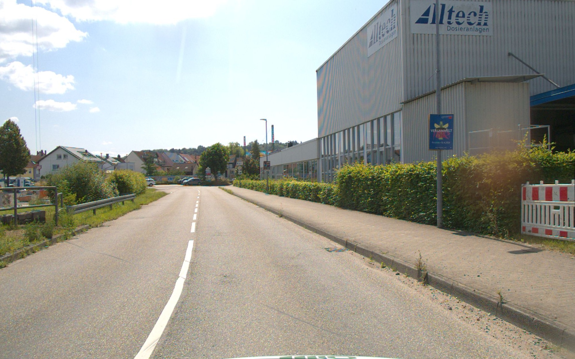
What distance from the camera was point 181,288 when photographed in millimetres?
6698

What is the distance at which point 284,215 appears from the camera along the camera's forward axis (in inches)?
767

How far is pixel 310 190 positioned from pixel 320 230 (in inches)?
567

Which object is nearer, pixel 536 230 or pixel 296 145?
pixel 536 230

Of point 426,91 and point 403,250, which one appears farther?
point 426,91

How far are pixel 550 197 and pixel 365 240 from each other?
377cm

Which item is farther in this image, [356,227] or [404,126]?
[404,126]

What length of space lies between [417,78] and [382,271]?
15541 millimetres

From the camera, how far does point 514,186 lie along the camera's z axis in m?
9.93

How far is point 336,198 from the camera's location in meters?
22.3

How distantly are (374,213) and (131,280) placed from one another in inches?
451

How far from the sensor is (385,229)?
1261 cm

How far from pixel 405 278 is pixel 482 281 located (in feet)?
4.53

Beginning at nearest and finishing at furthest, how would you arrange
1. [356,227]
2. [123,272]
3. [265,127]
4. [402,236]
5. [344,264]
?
[123,272]
[344,264]
[402,236]
[356,227]
[265,127]

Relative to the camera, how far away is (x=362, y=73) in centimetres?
2722

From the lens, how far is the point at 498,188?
10.7 m

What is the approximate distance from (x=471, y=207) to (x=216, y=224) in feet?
27.9

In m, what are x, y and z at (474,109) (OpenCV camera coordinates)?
(6.34, -2.22, 16.79)

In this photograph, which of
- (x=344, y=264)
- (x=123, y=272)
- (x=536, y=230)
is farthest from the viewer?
(x=536, y=230)

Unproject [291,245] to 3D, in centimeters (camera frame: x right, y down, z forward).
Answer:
(-1, 154, 1137)

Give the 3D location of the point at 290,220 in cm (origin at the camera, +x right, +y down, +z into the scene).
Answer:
(-6, 156, 1808)

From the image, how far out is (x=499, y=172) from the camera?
10445 mm

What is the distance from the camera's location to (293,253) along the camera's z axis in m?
10.1
